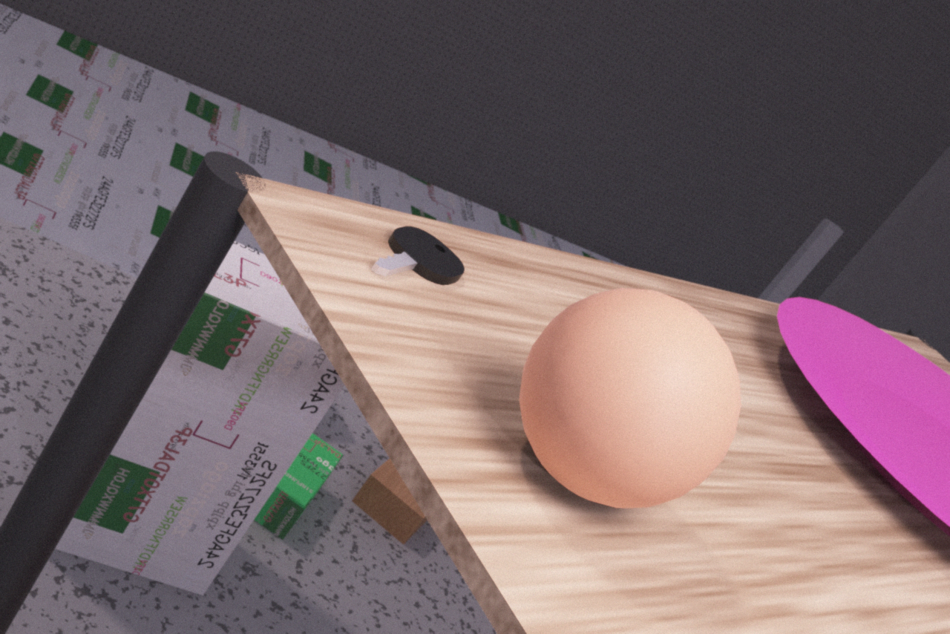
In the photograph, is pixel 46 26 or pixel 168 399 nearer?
pixel 168 399

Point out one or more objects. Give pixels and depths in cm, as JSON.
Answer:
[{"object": "ball", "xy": [630, 398], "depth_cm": 27.8}, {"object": "key", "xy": [420, 257], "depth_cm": 36.7}]

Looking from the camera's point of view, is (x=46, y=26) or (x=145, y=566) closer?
(x=145, y=566)

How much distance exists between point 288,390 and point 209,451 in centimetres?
5.3

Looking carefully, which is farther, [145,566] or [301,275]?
[145,566]

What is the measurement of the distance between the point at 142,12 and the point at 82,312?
273.7 cm

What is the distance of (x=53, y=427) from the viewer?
26.73 inches

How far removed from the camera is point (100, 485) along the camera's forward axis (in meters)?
0.589

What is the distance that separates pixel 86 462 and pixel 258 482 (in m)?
0.219

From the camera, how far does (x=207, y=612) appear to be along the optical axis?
0.633 m

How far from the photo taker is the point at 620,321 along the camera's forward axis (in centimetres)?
28.6

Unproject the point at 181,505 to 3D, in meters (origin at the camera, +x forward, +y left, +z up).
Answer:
(0.603, 0.150, -0.097)

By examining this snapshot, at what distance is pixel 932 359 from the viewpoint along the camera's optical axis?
665 millimetres

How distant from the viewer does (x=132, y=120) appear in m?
3.061

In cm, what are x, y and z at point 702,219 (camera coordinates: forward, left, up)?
(438.4, -84.7, 36.3)

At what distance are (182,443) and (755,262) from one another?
4.218 m

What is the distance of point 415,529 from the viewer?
77.3 centimetres

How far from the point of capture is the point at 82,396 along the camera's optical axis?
378 millimetres
